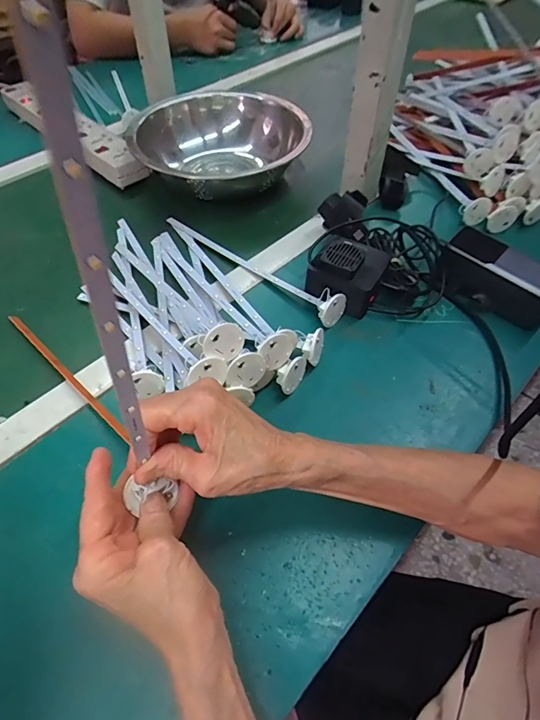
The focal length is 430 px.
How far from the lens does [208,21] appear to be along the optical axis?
0.94m

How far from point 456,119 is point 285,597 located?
2.441ft

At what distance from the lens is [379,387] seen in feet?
1.43

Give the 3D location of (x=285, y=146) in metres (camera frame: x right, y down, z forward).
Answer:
(0.023, -0.326, 0.652)

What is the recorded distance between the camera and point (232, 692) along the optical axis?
0.25 meters

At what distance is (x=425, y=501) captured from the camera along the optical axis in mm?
312

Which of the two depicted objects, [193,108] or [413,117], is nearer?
[193,108]

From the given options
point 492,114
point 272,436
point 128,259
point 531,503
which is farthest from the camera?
point 492,114

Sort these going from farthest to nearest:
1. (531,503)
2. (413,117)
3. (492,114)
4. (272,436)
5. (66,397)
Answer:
(413,117) > (492,114) > (66,397) > (531,503) > (272,436)

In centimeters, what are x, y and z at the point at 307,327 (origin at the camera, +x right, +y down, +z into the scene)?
(4.3, -3.7, 49.5)

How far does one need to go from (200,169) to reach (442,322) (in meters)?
0.46

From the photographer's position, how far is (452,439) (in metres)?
0.40

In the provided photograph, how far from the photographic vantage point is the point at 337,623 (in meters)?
0.31

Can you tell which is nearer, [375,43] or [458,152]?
[375,43]

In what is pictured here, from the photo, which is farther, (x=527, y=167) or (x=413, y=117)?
(x=413, y=117)

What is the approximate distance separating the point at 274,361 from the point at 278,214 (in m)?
0.30

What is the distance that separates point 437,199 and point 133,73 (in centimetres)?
70.8

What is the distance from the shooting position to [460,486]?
12.24 inches

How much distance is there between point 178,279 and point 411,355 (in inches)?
11.18

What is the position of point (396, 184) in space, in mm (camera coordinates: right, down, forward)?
(183, -254, 618)

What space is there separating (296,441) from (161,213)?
459 mm

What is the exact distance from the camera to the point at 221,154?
699 mm

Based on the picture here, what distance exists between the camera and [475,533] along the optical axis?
32.5 cm
